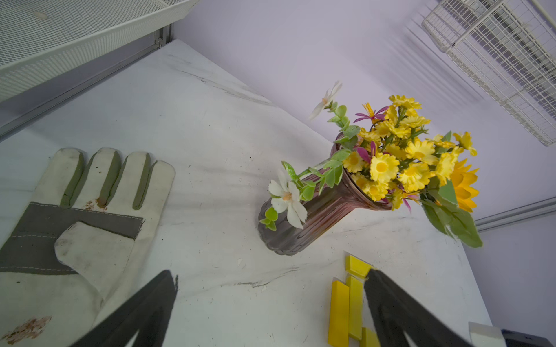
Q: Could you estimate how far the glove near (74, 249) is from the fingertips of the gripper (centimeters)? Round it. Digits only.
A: 27
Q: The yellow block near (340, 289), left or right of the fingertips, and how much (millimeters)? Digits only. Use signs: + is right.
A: 125
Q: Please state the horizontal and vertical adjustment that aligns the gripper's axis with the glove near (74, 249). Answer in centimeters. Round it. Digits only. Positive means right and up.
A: -23, -9
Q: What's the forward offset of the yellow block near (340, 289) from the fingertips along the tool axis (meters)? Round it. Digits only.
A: 0.17
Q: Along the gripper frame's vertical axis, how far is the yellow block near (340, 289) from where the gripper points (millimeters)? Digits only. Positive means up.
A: -262
